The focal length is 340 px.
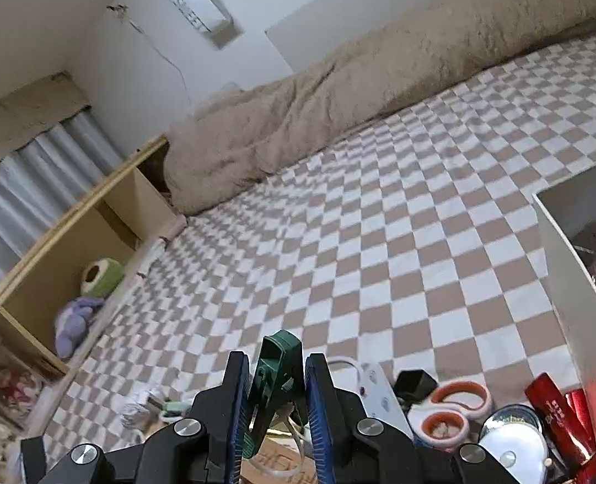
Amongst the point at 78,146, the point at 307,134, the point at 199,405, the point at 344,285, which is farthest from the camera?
the point at 78,146

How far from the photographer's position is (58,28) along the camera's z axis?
865 millimetres

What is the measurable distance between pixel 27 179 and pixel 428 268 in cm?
133.1

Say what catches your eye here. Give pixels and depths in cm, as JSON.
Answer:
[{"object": "wooden shelf", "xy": [53, 283], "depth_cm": 89.2}, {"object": "dark green clip", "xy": [277, 365], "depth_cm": 10.0}, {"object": "round tin", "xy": [511, 442], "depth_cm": 14.8}]

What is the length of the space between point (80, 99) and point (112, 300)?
40.68 inches

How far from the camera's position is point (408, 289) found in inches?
14.01

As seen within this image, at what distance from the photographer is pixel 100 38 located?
1.096m

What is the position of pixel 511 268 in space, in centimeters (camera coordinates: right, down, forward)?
(21.1, 2.1, 28.7)

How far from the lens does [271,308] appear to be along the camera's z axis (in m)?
0.492

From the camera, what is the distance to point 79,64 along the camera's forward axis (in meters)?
1.176

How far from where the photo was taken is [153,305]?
0.744 m

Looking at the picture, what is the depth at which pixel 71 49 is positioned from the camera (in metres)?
1.091

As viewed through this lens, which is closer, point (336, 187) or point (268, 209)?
point (336, 187)

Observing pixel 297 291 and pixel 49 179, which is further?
pixel 49 179

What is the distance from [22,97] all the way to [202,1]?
0.851 metres

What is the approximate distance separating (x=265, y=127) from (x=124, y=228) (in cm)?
70.9

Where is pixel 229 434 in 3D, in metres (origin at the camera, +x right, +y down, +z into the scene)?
(-0.016, 0.046, 0.072)

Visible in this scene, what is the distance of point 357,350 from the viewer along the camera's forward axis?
0.331 m
